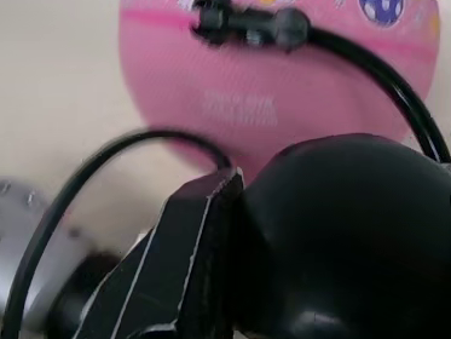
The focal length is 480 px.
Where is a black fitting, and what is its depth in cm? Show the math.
Position in the image: (259, 28)
Endpoints: (200, 18), (309, 26)
Size in the image = √((309 − 200)² + (26 − 18)²) = 109 px
Physical size ≈ 4.2 cm
Distance from the camera = focal length × physical size / size in the image = 480 × 4.2 / 109 = 18.5 cm
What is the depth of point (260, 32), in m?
0.178
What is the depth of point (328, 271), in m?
0.072
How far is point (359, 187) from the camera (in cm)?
8.2
